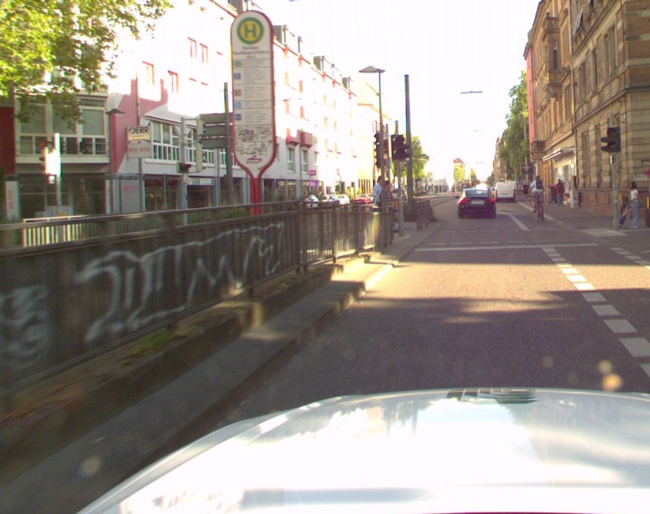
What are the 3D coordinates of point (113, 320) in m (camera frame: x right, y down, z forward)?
(-1.29, 0.38, 4.20)

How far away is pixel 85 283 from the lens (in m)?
3.94

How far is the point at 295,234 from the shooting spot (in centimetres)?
734

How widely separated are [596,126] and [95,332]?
2461 centimetres

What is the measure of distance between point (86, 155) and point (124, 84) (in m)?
4.70

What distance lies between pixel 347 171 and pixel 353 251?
218 feet

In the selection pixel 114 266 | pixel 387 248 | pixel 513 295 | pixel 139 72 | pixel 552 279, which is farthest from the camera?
pixel 139 72

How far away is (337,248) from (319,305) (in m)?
2.66

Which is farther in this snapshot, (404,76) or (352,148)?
(352,148)

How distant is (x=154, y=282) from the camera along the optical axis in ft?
15.2

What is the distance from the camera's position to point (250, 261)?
616 cm

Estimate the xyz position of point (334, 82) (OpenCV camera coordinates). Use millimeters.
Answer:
(1399, -21879, 69905)

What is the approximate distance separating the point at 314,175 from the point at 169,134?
2760 cm

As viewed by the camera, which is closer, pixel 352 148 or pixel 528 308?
pixel 528 308

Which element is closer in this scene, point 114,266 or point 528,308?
point 114,266

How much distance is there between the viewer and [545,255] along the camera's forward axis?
1017cm

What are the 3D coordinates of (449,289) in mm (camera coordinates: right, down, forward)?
(1767, 480, 7616)

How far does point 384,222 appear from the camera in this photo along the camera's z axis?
13.0 meters

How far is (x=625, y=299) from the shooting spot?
6035mm

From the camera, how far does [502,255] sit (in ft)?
35.2

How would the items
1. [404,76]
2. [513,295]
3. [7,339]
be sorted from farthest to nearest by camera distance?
1. [404,76]
2. [513,295]
3. [7,339]

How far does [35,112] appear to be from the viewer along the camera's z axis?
2834 cm

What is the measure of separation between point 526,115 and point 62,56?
49.7 m
